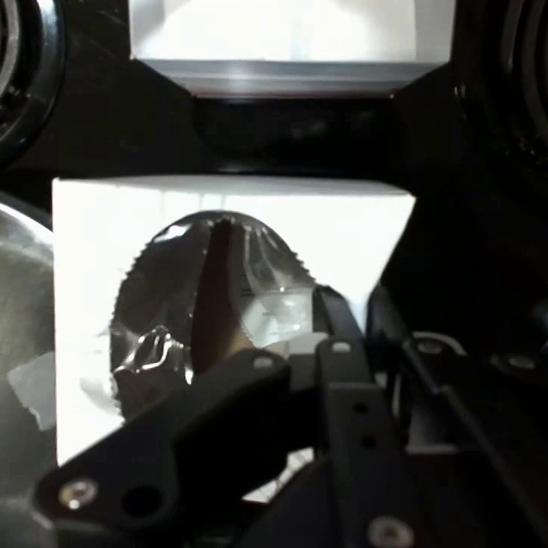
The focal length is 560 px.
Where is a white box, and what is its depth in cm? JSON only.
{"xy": [238, 48], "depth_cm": 21.1}
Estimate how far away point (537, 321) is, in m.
0.36
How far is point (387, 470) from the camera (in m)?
0.08
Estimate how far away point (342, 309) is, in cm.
15.3
